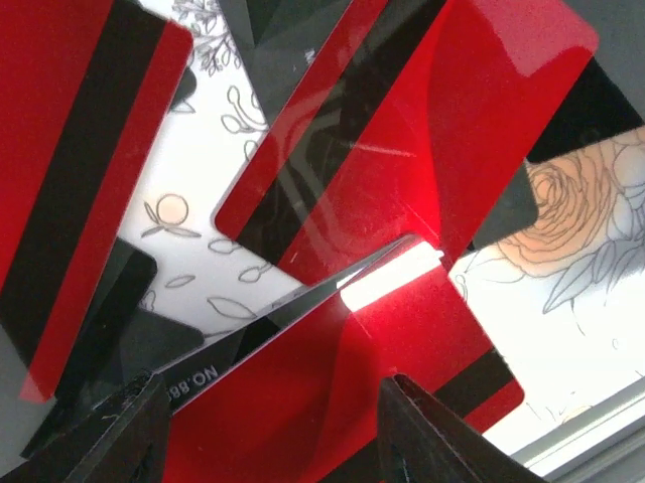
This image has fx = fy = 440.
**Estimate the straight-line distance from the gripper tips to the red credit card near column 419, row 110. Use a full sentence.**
The Euclidean distance from the gripper fingertips to the red credit card near column 419, row 110 is 7.2 centimetres.

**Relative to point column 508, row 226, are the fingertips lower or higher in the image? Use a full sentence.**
In the image, the fingertips appear lower than point column 508, row 226.

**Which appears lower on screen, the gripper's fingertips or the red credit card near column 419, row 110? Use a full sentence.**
The gripper's fingertips are lower in the photo.

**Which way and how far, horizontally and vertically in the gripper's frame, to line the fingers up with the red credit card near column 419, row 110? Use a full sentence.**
The alignment correction needed for the red credit card near column 419, row 110 in the gripper's own frame is 3.2 centimetres to the right and 5.7 centimetres up.

